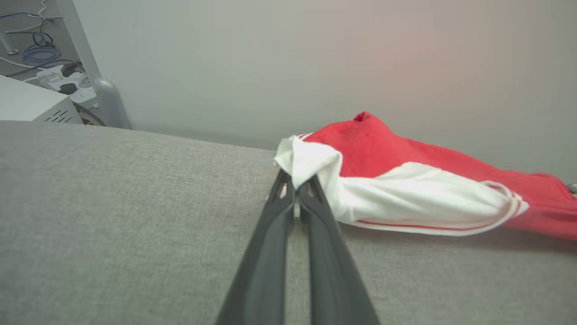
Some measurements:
What distance separates the counter located at (113, 203) from the camera? Round it.
Answer:
0.14 meters
Given 0.3 meters, is the spot at pixel (213, 236) nearer the camera than that? Reply YES or NO.
Answer:
YES
Which sits in front relative to the camera, the spot at pixel (150, 144) or the spot at pixel (415, 34)?
Answer:
the spot at pixel (150, 144)
Quick one: depth of the spot at pixel (39, 136)? Round it.
Answer:
0.17 meters
Between the spot at pixel (415, 34) and the counter located at (113, 203), what's the distance? Round it.
Answer:
0.39 meters
